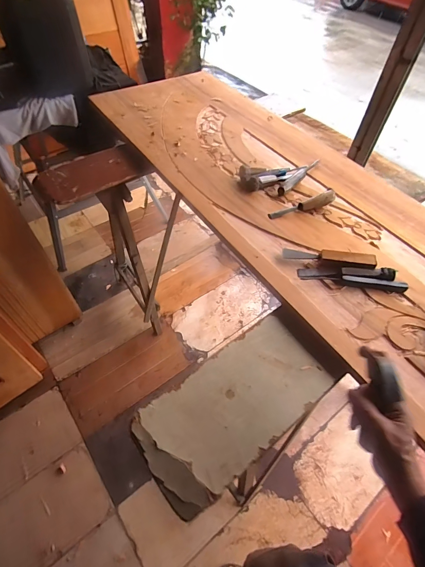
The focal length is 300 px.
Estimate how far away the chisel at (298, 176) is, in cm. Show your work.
Edge pixels: (277, 193), (319, 162)
True span: about 16.6 cm
Span in the image = sqrt((319 - 277)^2 + (193 - 162)^2) = 52 px
Depth = focal length * true span / span in the image = 300 * 16.6 / 52 = 95.8 cm
